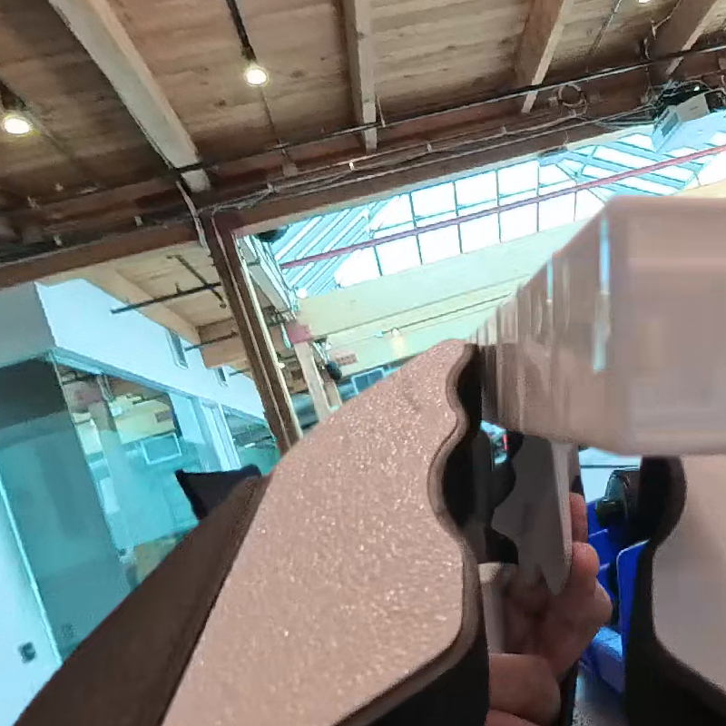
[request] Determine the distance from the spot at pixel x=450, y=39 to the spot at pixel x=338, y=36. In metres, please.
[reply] about 0.77 meters
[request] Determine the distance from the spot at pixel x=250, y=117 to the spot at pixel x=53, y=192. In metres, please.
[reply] about 1.43 meters
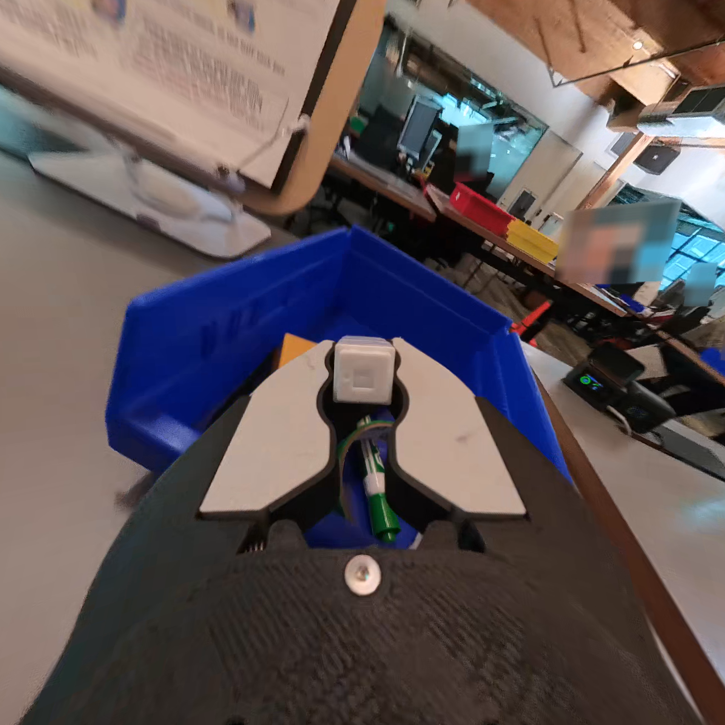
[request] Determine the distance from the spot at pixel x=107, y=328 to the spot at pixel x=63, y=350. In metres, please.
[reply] about 0.03 meters
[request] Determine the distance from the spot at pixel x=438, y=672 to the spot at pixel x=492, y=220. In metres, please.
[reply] about 1.80 meters
